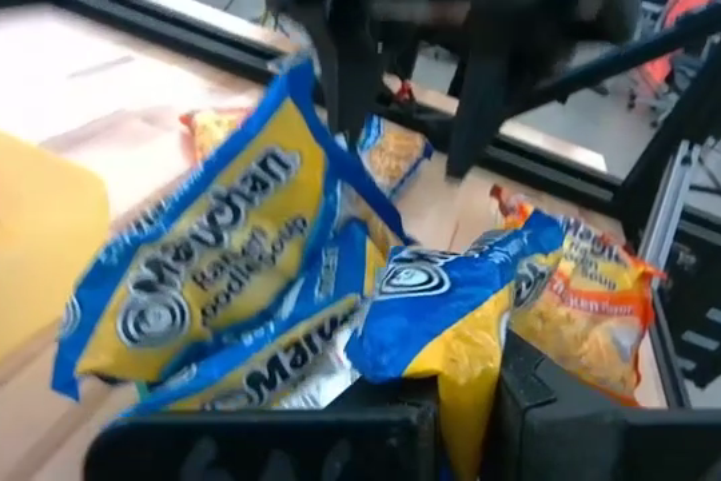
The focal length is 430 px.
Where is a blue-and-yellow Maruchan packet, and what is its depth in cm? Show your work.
Position in the image: (183, 281)
Opposite edges: (67, 318), (349, 154)
Apparent span = sqrt((349 - 67)**2 + (318 - 154)**2) = 326 px
Physical span ~ 11.8 cm
Depth = focal length * physical span / apparent span = 430 * 11.8 / 326 = 15.6 cm
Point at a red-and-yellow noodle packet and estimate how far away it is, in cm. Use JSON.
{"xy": [586, 321], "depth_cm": 28.3}
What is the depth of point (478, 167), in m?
0.495
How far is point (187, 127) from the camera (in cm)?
37.9
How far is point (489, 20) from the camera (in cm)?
17.1
